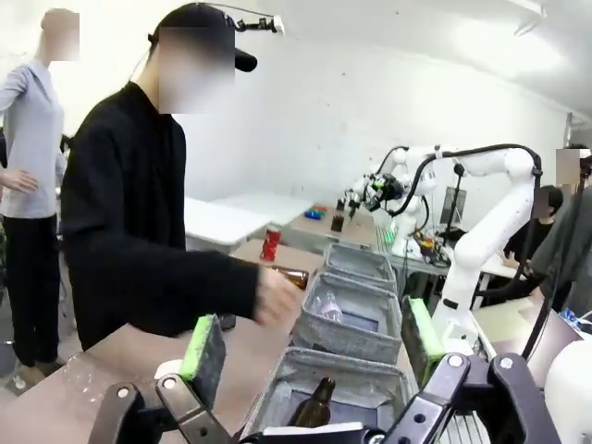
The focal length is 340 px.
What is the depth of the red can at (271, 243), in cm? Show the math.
True size ~ 11.9 cm
Edge pixels: (267, 260), (275, 228)
Apparent size = sqrt((275 - 267)**2 + (260 - 228)**2) = 33 px
Depth = focal length * true size / apparent size = 340 * 11.9 / 33 = 122.6 cm
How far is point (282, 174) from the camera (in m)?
3.88
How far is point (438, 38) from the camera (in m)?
2.60
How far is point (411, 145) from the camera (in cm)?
349.4
